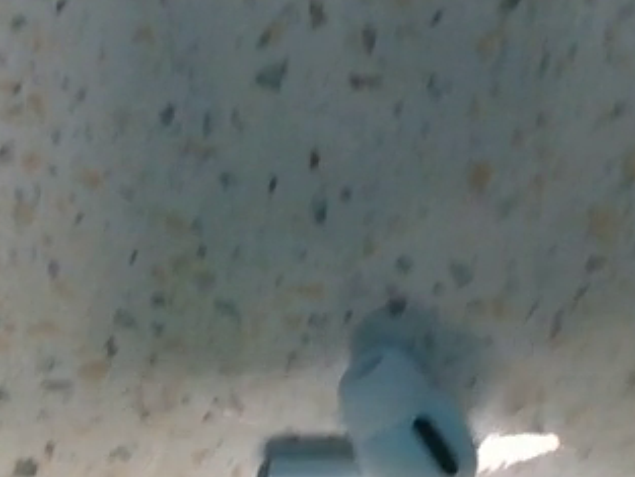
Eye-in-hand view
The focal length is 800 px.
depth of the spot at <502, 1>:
10 centimetres
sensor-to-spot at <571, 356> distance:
11 centimetres
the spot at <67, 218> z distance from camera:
11 centimetres
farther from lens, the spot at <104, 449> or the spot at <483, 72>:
The spot at <104, 449>
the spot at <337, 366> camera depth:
11 centimetres
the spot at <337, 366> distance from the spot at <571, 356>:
3 centimetres
